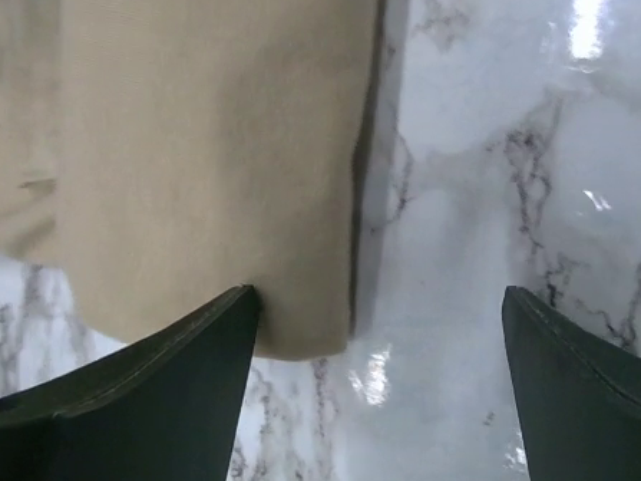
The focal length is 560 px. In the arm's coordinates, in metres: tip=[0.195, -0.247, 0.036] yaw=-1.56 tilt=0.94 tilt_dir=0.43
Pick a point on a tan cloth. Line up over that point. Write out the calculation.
Tan cloth: pixel (181, 173)
Going straight down, the gripper lands at: (413, 289)
Offset right in the picture: about -0.051 m
Offset up in the picture: about 0.035 m
Picture right, in the arm's axes = (cos(yaw), sin(yaw)) = (cos(-1.56), sin(-1.56)) = (0.011, -1.000)
Picture up, in the arm's axes = (-sin(yaw), cos(yaw)) = (1.000, 0.011)
Move = offset right * picture right + offset up * picture up = -0.051 * (0.011, -1.000) + 0.035 * (1.000, 0.011) = (0.034, 0.051) m
New position = tip + move = (0.195, -0.247) + (0.034, 0.051) = (0.229, -0.196) m
Length of the move = sqrt(0.034^2 + 0.051^2) = 0.061 m
Lined up before moving (within 0.02 m)? 0.061 >= 0.02, so no
